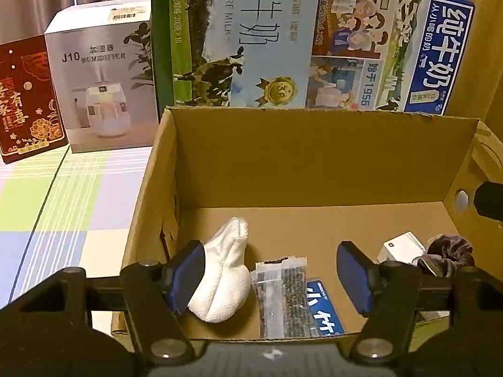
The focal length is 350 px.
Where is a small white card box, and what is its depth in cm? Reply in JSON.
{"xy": [404, 246], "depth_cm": 32.9}
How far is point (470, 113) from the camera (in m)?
0.765
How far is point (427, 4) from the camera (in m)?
0.458
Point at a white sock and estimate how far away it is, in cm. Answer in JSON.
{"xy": [219, 277], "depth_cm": 26.0}
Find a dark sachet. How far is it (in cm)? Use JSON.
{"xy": [281, 291], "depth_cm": 26.1}
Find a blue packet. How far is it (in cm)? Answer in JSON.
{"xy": [322, 308], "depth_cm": 27.0}
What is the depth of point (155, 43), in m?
0.382
